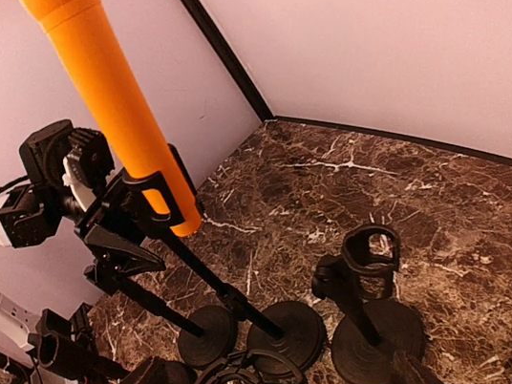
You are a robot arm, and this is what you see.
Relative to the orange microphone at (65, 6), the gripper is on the right.
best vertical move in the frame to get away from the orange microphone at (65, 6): down
